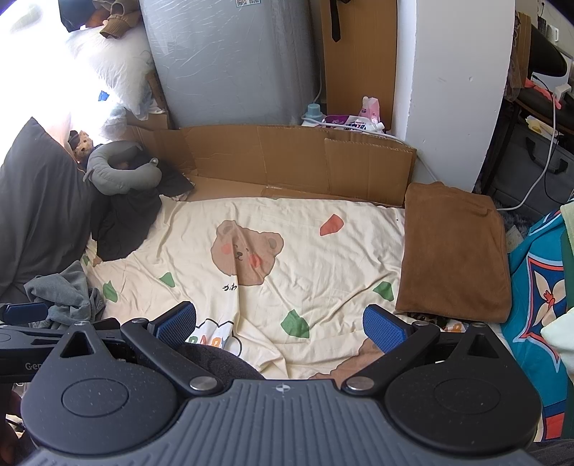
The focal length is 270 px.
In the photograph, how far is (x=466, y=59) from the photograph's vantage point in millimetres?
364

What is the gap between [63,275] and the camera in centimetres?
56.6

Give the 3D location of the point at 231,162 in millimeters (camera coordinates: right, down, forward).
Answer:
(-183, -273, 855)

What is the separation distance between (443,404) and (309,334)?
0.507 metres

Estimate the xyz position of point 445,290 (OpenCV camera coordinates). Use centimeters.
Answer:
(32.4, 9.7, 46.8)

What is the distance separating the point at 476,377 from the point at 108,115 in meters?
1.062

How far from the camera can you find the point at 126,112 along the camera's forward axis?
0.729 m

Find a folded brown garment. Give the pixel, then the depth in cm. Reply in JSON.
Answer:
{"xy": [452, 251], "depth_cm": 48.1}

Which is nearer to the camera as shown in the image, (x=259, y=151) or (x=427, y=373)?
(x=427, y=373)

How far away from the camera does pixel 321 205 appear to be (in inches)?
29.87

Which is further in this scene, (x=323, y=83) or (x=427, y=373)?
(x=323, y=83)

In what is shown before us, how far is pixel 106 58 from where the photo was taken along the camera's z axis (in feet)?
1.820

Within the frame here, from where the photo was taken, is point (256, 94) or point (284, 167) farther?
point (284, 167)

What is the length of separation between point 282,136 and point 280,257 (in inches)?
13.44

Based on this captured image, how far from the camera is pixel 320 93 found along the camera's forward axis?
890 mm

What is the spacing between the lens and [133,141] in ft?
2.797

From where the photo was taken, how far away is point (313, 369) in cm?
47.6

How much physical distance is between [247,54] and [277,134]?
0.252 metres
